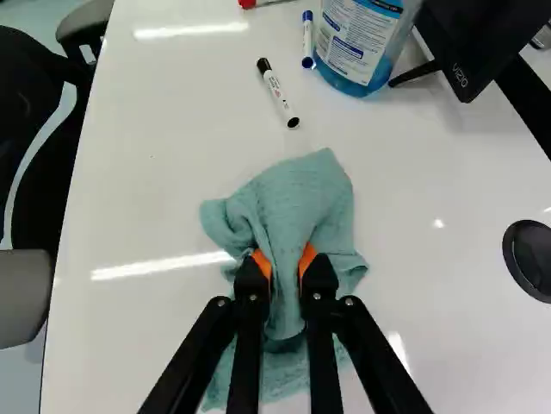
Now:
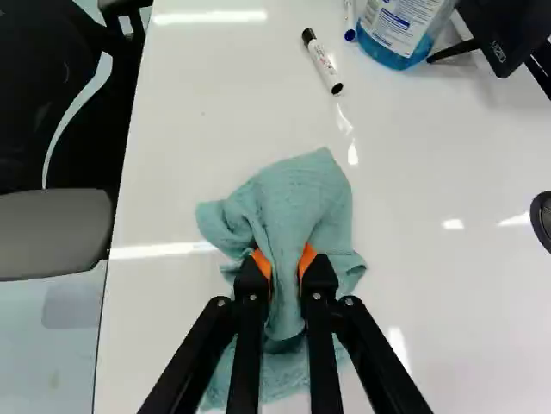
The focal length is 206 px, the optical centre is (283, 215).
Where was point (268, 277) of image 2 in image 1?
moved
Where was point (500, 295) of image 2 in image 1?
[473, 347]
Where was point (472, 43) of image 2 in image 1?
[435, 64]
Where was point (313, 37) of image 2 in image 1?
[269, 68]
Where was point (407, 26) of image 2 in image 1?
[361, 54]
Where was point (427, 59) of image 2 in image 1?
[389, 82]
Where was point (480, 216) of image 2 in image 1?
[449, 257]
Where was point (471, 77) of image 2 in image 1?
[437, 100]
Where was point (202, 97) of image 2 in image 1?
[150, 137]
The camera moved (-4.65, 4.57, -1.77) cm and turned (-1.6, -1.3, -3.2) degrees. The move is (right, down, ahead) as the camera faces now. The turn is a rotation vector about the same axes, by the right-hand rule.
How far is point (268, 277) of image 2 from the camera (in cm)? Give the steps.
In image 1: it moved, so can't triangulate
Depth ~ 12.4 cm
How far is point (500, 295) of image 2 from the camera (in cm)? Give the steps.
In image 1: (473, 347)
Lens distortion: too large to triangulate
Depth ~ 20.0 cm
